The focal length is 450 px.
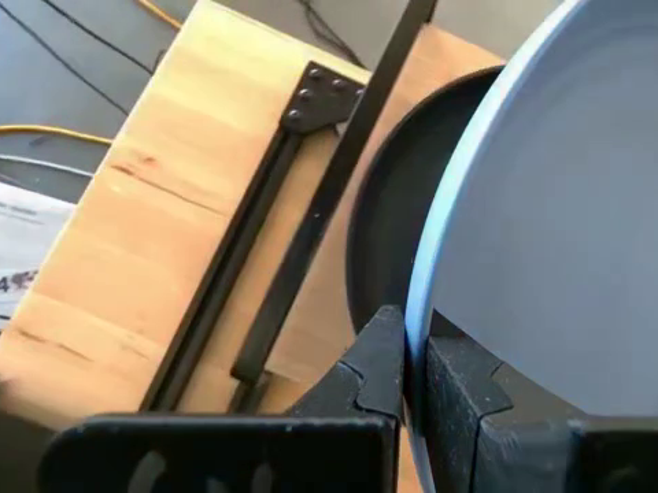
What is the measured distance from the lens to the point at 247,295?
0.35 meters

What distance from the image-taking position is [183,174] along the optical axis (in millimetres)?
367

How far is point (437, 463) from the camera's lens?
0.257 feet

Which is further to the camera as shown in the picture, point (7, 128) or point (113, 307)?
point (7, 128)

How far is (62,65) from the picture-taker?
1.26 metres

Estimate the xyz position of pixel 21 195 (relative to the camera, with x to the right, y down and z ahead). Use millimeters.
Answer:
(-692, -116, 1068)

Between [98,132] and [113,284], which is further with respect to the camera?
[98,132]

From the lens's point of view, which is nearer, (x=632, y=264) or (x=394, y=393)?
(x=394, y=393)

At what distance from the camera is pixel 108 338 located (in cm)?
34.2

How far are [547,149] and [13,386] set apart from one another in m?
0.38

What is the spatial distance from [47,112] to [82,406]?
115.4 centimetres

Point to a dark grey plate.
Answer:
(383, 233)

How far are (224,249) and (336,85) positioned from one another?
0.16 m

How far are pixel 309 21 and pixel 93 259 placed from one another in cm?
125.9

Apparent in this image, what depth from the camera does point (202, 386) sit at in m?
0.34

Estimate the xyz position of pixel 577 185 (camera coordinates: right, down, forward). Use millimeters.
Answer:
(72, -18, 122)

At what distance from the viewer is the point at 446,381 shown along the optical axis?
0.07 meters

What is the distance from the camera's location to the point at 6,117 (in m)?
1.22
